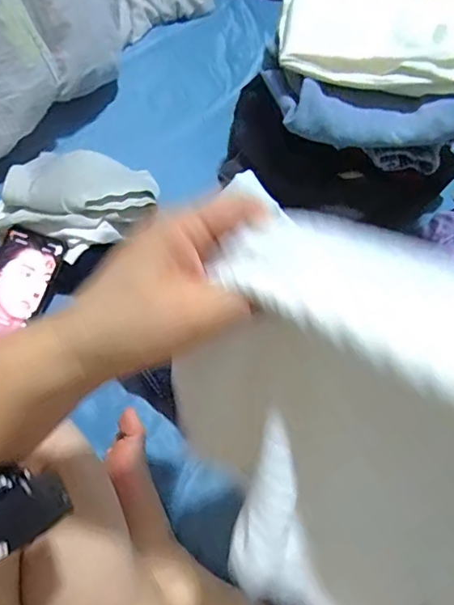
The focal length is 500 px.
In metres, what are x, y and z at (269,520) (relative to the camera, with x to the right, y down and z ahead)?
(0.028, 0.141, 0.313)

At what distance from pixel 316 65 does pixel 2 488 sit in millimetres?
486

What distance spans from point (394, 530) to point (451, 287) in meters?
0.290

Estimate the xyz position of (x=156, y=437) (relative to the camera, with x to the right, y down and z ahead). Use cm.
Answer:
(-7.7, 15.0, 54.9)

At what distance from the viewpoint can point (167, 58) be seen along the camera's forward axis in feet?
3.041

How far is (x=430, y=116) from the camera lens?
0.541 metres

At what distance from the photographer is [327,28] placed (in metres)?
0.558

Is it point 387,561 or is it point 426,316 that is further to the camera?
point 387,561

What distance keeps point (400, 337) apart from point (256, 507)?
0.479 ft

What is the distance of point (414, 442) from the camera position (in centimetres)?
47.2

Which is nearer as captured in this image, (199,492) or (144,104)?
(199,492)

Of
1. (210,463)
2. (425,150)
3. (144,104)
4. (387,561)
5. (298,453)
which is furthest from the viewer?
(144,104)

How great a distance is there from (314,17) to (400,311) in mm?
441

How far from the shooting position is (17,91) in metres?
0.690

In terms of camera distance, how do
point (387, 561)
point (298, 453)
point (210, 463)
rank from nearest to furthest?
point (387, 561) → point (298, 453) → point (210, 463)

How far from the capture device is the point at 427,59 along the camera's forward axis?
0.523m

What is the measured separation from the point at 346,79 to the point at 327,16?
0.079 meters

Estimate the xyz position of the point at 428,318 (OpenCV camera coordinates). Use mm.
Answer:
(105, 9, 258)

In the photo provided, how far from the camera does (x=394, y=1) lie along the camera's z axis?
563 mm

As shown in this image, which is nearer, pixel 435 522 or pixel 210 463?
pixel 435 522

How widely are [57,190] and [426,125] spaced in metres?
0.428

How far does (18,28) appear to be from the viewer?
655mm

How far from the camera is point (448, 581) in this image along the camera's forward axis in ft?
1.331
